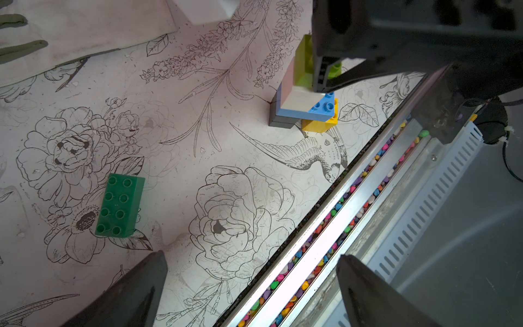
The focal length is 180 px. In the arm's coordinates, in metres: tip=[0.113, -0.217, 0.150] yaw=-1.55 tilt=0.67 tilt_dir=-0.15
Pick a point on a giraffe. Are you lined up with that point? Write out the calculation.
Giraffe: at (300, 101)
Going straight down, the gripper lands at: (238, 225)
Gap right in the picture: about 0.053 m
Gap up in the picture: about 0.119 m
Picture right, in the arm's axes = (cos(yaw), sin(yaw)) = (cos(-1.55), sin(-1.55)) = (0.021, -1.000)
Picture up, in the arm's axes = (-sin(yaw), cos(yaw)) = (1.000, 0.021)
Move = gap right * picture right + gap up * picture up = 0.053 * (0.021, -1.000) + 0.119 * (1.000, 0.021) = (0.120, -0.051) m
New position = tip + move = (0.113, -0.217) + (0.120, -0.051) = (0.233, -0.268) m
Distance to move = sqrt(0.120^2 + (-0.051)^2) = 0.130 m
Lined up (within 0.02 m)? 0.130 >= 0.02, so no
